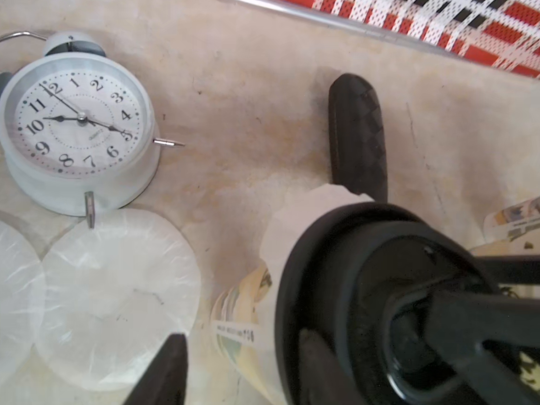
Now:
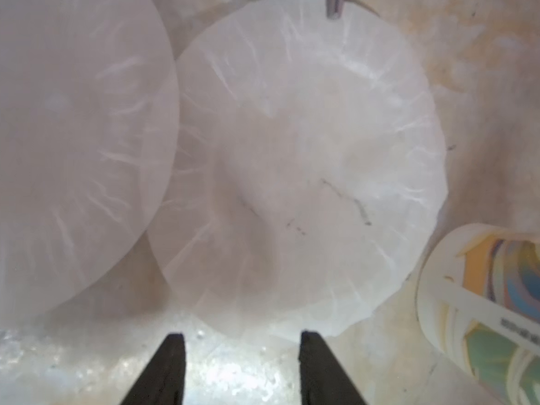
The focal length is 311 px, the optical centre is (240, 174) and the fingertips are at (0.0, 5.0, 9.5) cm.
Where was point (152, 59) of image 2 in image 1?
[30, 264]
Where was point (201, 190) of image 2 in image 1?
[64, 315]
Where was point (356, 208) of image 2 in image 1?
[154, 297]
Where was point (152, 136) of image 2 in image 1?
[33, 296]
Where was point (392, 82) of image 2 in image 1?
[155, 233]
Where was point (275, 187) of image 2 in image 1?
[107, 301]
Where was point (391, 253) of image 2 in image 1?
[177, 314]
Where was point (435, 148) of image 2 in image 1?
[186, 254]
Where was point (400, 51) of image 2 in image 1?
[154, 219]
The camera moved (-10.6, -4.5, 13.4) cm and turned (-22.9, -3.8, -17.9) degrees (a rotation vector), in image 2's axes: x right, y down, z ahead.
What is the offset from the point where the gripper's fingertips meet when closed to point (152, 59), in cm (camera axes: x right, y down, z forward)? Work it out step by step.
In image 1: (30, 264)
Lens distortion: small
Without the rotation = (30, 264) rotated by (22.9, 3.8, 17.9) degrees = (60, 75)
Shift in x = 60 - 152 = -92 px
Pixels from centre = 60 - 240 = -180 px
Depth = (focal length · move right - pixels from centre · move ahead) / shift = (311 · (-10.6) - (-180) · 13.4) / (-92) = (-3296.6 - (-2412)) / (-92) = -884.6 / (-92) = 9.6 cm
Right of the camera ≈ -2.7 cm
Down from the camera ≈ -3.4 cm
Offset = (right, down, depth) - fingertips = (-2.7, -3.4, 9.6) - (0.0, 5.0, 9.5) = (-2.7, -8.4, 0.1) cm
Between the fingers? no
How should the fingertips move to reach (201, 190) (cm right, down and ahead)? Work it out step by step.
In image 1: (64, 315)
Lens distortion: small
Without the rotation = (64, 315) rotated by (22.9, 3.8, 17.9) degrees = (86, 131)
Shift in x = 86 - 201 = -115 px
Pixels from centre = 86 - 240 = -154 px
Depth = (focal length · move right - pixels from centre · move ahead) / shift = (311 · (-10.6) - (-154) · 13.4) / (-115) = (-3296.6 - (-2063.6)) / (-115) = -1233 / (-115) = 10.7 cm
Right of the camera = (x - centre x) · depth / focal length = (201 - 240) · 10.7 / 311 = -1.3 cm
Down from the camera = (y - centre y) · depth / focal length = (190 - 174) · 10.7 / 311 = 0.6 cm
Offset = (right, down, depth) - fingertips = (-1.3, 0.6, 10.7) - (0.0, 5.0, 9.5) = (-1.3, -4.4, 1.2) cm
Between the fingers? no
